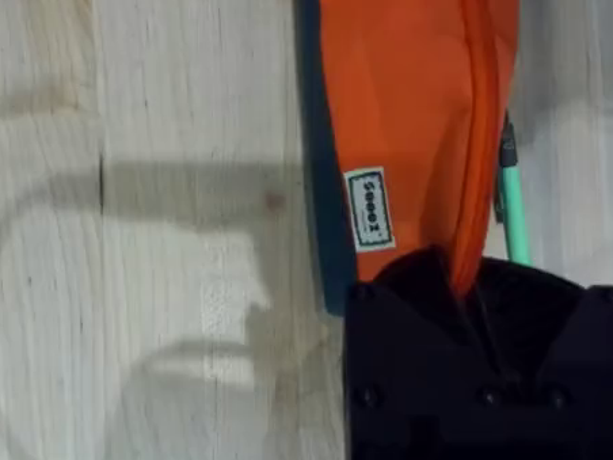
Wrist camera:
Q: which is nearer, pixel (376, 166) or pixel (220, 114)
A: pixel (376, 166)
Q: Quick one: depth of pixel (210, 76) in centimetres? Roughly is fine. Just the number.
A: 26
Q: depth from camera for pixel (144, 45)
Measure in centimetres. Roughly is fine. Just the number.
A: 26
